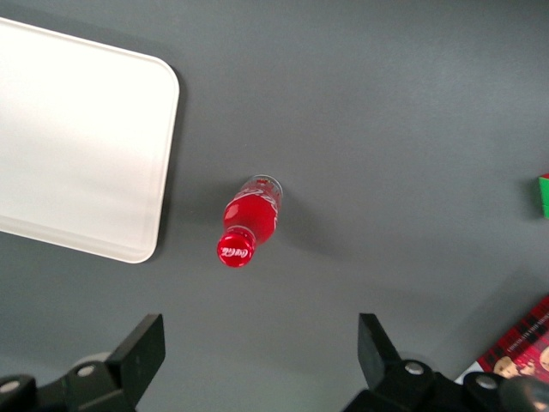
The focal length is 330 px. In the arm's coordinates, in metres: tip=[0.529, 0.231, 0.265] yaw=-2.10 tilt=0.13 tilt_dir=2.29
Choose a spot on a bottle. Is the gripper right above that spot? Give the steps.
Bottle: pixel (250, 219)
Spot straight below the gripper: (276, 216)
Offset right in the picture ~ -0.020 m
Offset up in the picture ~ 0.008 m
Picture right, in the arm's axes = (cos(yaw), sin(yaw)) = (cos(-2.10), sin(-2.10)) = (-0.505, -0.863)
Picture up, in the arm's axes = (-sin(yaw), cos(yaw)) = (0.863, -0.505)
Move = offset right * picture right + offset up * picture up = -0.020 * (-0.505, -0.863) + 0.008 * (0.863, -0.505) = (0.017, 0.013) m
Goal = tip + move = (0.529, 0.231) + (0.017, 0.013) = (0.546, 0.244) m
Length of the move = sqrt(0.017**2 + 0.013**2) = 0.021 m
Lined up (within 0.02 m)? 0.021 >= 0.02, so no
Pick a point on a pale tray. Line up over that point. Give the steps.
Pale tray: pixel (78, 138)
Spot straight below the gripper: (276, 216)
Offset right in the picture ~ -0.256 m
Offset up in the picture ~ 0.074 m
Picture right, in the arm's axes = (cos(yaw), sin(yaw)) = (cos(-2.10), sin(-2.10)) = (-0.505, -0.863)
Picture up, in the arm's axes = (-sin(yaw), cos(yaw)) = (0.863, -0.505)
Move = offset right * picture right + offset up * picture up = -0.256 * (-0.505, -0.863) + 0.074 * (0.863, -0.505) = (0.193, 0.184) m
Goal = tip + move = (0.529, 0.231) + (0.193, 0.184) = (0.722, 0.415) m
Length of the move = sqrt(0.193**2 + 0.184**2) = 0.267 m
Lined up before moving (within 0.02 m)? 0.267 >= 0.02, so no
